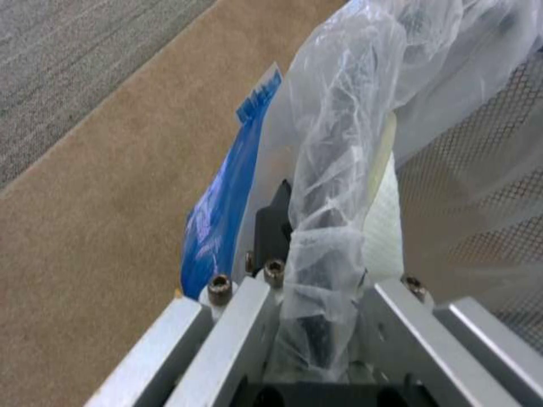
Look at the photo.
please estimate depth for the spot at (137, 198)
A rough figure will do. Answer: ~0.49 m
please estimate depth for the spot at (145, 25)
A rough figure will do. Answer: ~0.68 m
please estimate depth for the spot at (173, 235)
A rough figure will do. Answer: ~0.49 m
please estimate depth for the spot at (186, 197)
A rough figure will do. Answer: ~0.52 m
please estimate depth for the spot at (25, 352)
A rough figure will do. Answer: ~0.36 m
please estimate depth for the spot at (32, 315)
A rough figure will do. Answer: ~0.38 m
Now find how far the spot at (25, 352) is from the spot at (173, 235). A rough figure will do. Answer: ~0.23 m
